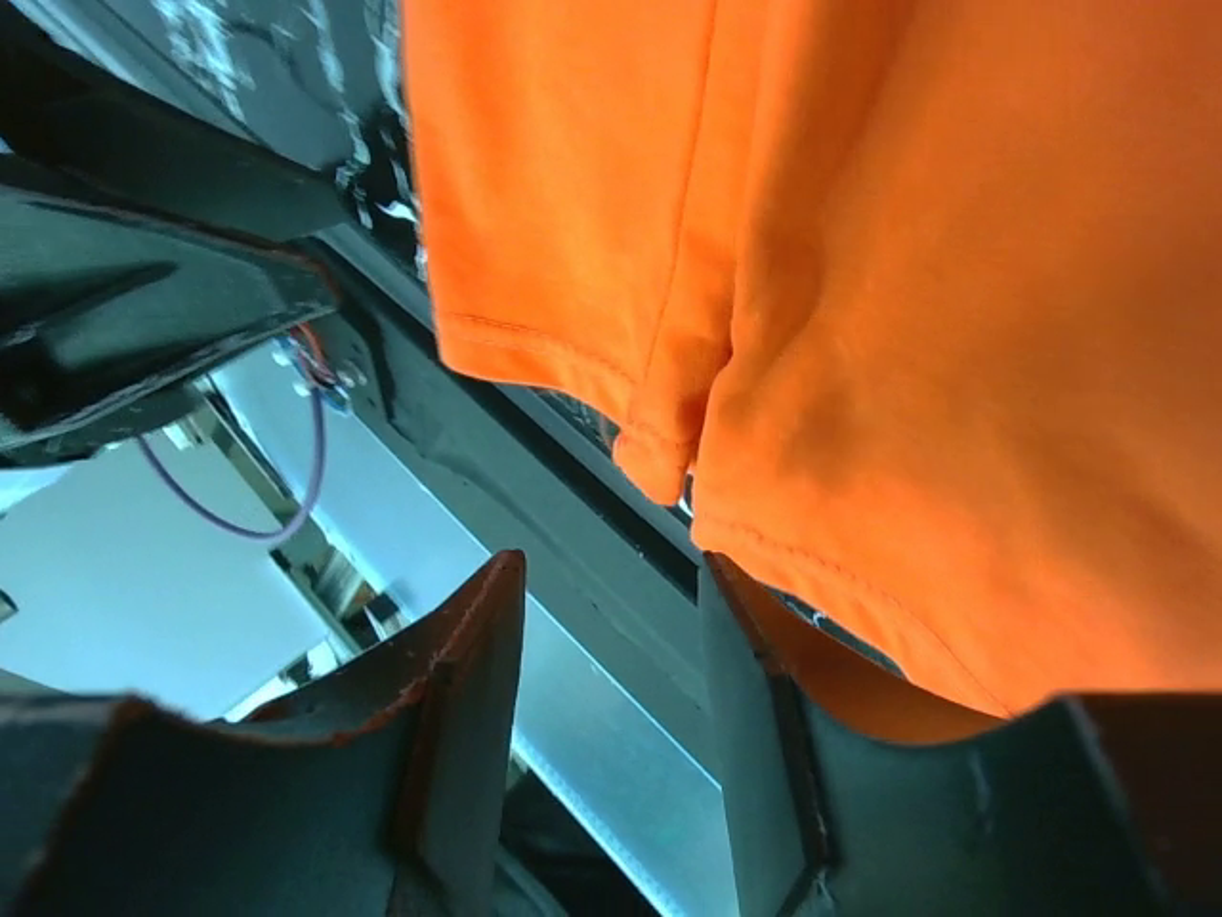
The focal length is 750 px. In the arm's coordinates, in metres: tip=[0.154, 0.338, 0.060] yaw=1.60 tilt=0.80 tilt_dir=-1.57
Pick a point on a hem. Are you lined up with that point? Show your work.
Hem: pixel (779, 564)
Going straight down, the gripper lands at: (725, 469)
Error right in the image ≈ 0.016 m
Error up in the image ≈ -0.025 m
Image right, in the arm's axes = (cos(yaw), sin(yaw)) = (cos(1.60), sin(1.60)) = (-0.029, 1.000)
Image up, in the arm's axes = (-sin(yaw), cos(yaw)) = (-1.000, -0.029)
Move = error right × image right + error up × image up = 0.016 × (-0.029, 1.000) + (-0.025) × (-1.000, -0.029) = (0.025, 0.017) m
New position = tip + move = (0.154, 0.338) + (0.025, 0.017) = (0.179, 0.355) m
Length of the move = √(0.025² + 0.017²) = 0.030 m
Lined up (within 0.02 m)? 0.030 ≥ 0.02, so no
